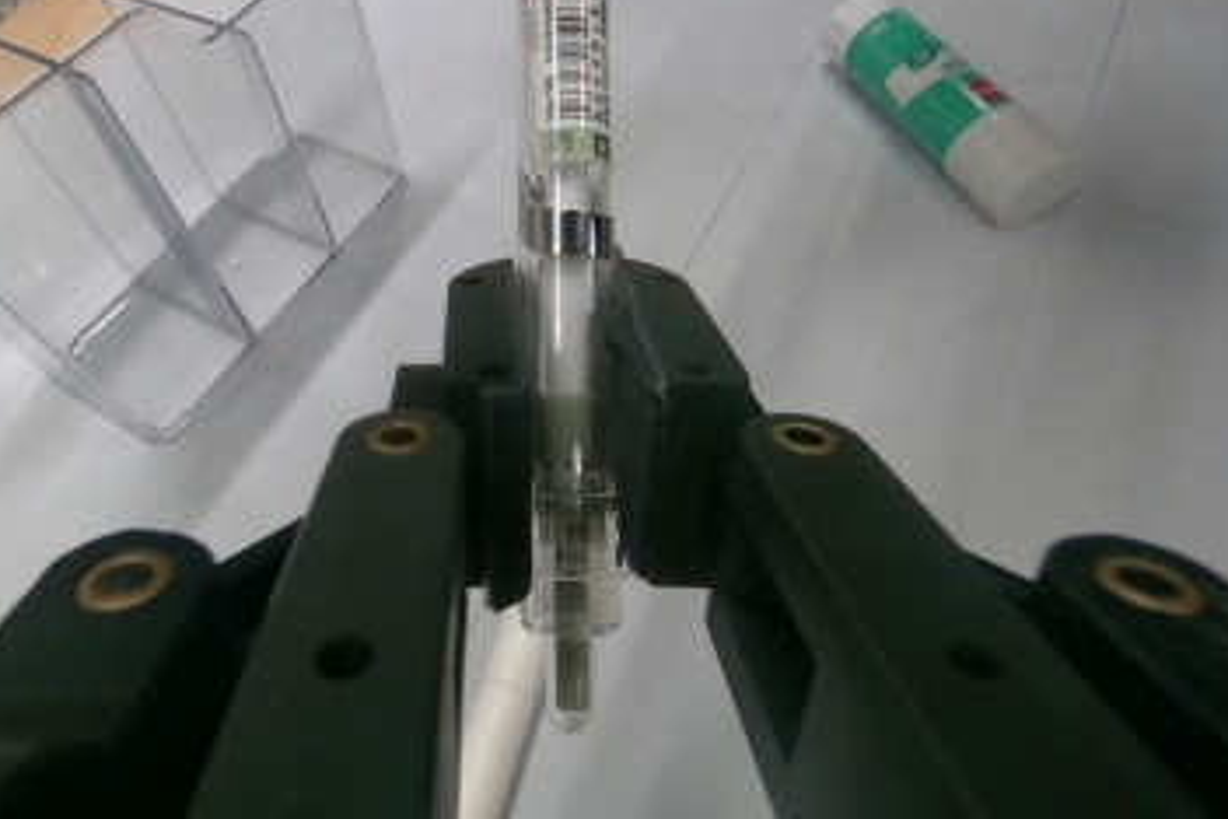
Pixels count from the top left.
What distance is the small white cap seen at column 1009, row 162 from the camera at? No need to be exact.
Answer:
approx. 22 centimeters
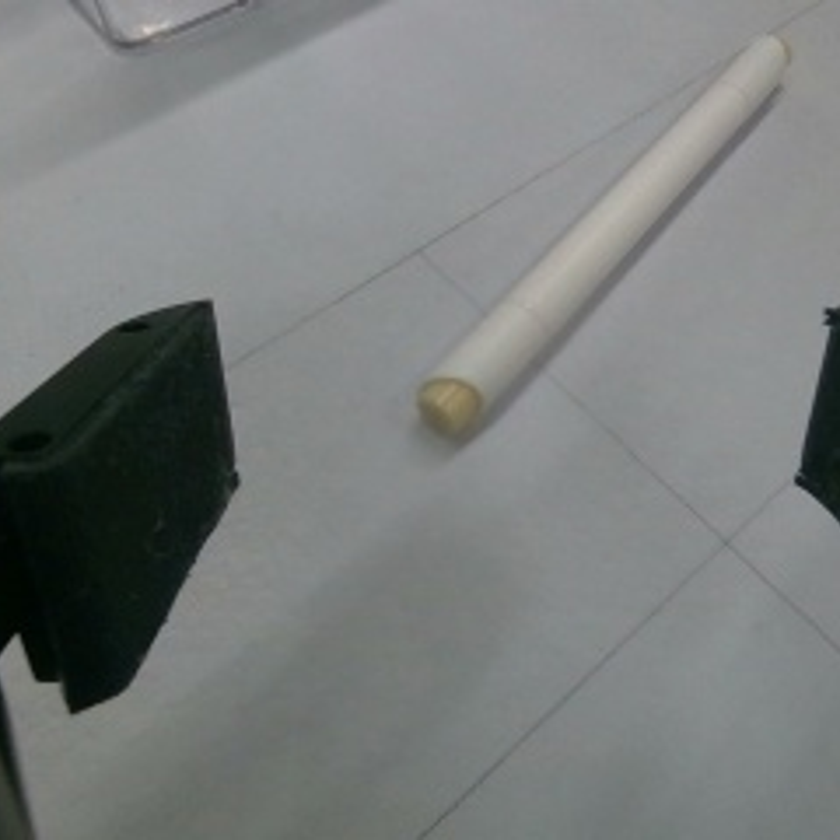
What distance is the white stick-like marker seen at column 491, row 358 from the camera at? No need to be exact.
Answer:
approx. 15 centimeters
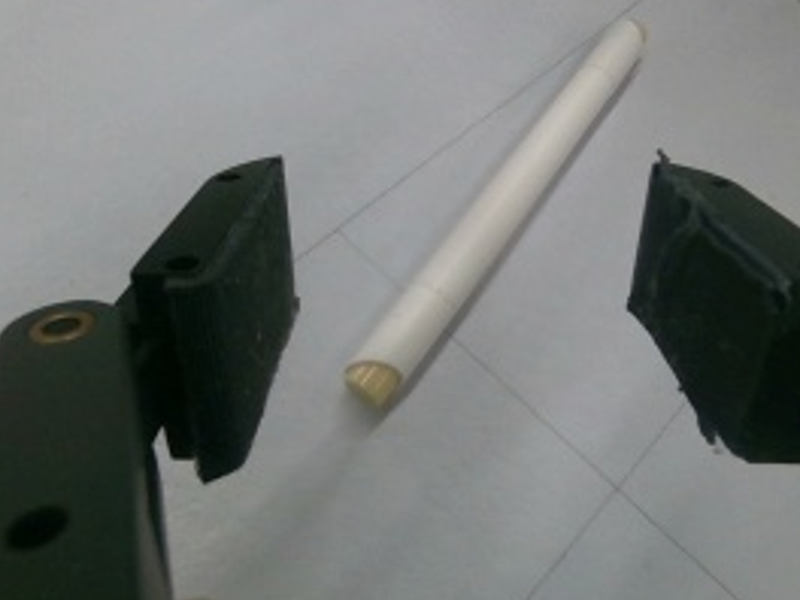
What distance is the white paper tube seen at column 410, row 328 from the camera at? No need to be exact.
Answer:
approx. 15 centimeters
